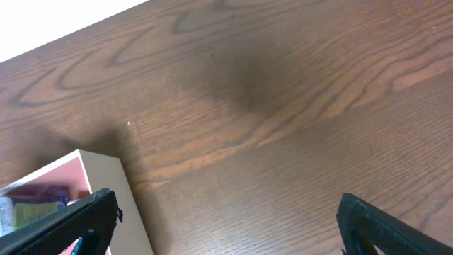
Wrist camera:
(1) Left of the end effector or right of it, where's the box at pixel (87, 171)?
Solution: left
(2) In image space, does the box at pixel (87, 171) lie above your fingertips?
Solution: yes
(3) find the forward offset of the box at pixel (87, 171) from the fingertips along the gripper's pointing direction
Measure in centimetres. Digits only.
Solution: 15.8
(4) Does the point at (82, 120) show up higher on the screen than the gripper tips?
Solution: yes
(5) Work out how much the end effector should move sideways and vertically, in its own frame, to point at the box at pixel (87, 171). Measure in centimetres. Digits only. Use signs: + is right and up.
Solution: (-16.9, -9.4)
